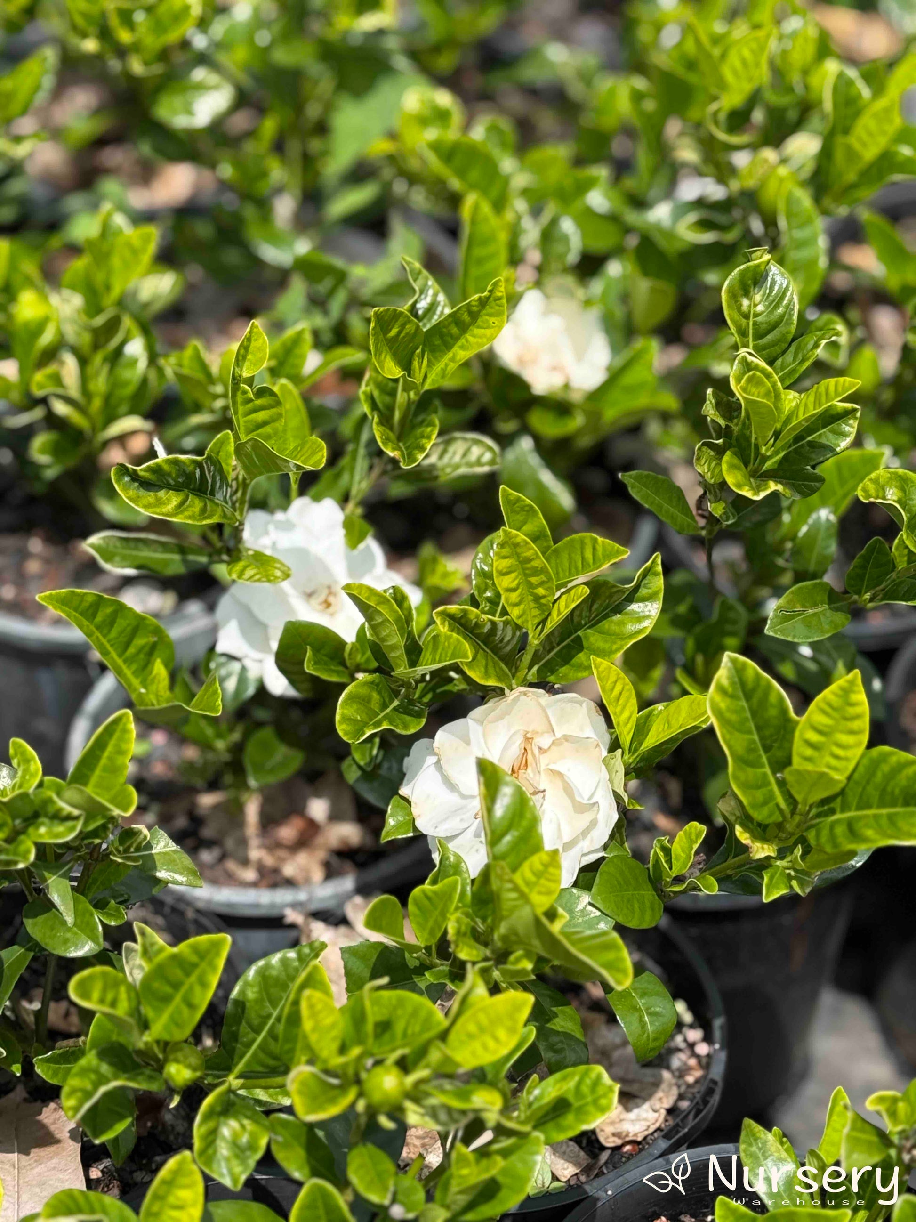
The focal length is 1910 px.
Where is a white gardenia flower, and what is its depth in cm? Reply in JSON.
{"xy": [533, 759], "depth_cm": 73.1}
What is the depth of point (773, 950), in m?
0.94
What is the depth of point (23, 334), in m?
0.95
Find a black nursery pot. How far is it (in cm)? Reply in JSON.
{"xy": [255, 902], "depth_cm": 86.9}
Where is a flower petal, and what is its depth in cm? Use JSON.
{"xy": [440, 803], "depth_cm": 72.4}
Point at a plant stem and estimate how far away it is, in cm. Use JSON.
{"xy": [45, 1001], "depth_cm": 76.5}
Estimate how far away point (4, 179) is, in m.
1.17
